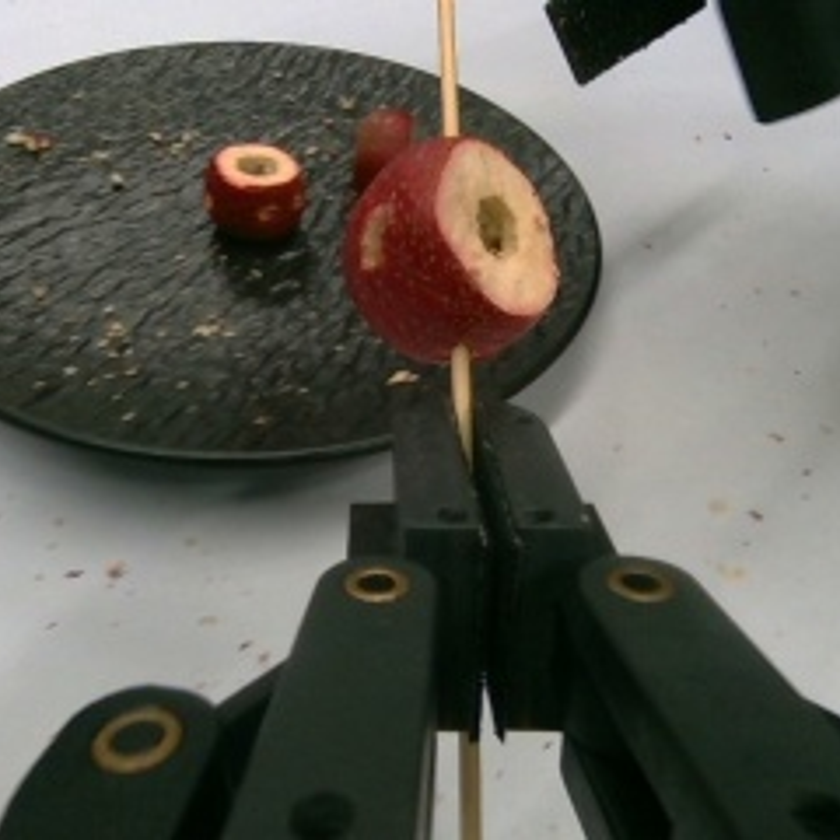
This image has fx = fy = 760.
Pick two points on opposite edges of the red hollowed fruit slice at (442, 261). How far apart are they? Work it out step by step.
Actual size ≈ 2.6 cm
Opposite edges: (369, 324), (531, 185)
Size in pixels = √((531 − 369)² + (324 − 185)²) = 213 px
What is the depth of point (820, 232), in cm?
28.4
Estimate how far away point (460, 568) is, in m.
0.078
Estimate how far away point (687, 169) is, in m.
0.306
